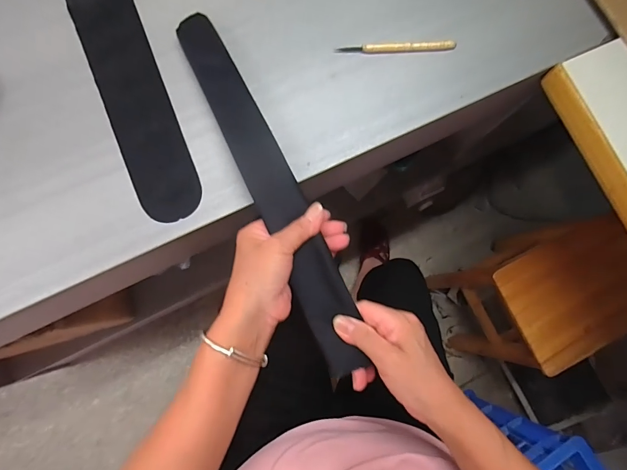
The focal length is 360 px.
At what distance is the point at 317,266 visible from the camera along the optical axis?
13.94 inches

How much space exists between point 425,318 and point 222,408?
423 mm

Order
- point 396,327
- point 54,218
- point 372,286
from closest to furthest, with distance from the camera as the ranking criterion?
point 396,327 < point 54,218 < point 372,286

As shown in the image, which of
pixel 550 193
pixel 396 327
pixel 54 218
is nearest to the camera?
pixel 396 327

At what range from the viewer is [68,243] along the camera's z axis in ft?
1.218

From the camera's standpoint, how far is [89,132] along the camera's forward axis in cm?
38.9

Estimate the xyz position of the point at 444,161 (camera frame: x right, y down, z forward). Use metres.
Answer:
(0.338, -0.191, 0.937)

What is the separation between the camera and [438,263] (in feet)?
3.687

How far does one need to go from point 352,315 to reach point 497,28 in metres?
0.410

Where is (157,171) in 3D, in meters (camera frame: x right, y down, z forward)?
(-0.168, -0.068, 0.390)

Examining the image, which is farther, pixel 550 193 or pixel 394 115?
pixel 550 193

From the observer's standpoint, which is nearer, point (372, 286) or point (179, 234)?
point (179, 234)

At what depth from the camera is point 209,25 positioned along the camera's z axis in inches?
15.80

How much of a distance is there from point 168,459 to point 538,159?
3.939ft

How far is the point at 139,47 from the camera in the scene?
41.3 cm

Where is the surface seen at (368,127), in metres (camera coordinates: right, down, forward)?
(0.063, -0.124, 0.422)

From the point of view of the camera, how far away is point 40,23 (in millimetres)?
405

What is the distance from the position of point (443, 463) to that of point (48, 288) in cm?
42.3

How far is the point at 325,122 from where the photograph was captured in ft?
1.370

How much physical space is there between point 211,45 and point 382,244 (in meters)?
0.819

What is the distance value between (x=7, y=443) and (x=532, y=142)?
1.691m

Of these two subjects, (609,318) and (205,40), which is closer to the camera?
(205,40)

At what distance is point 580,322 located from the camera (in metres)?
0.718
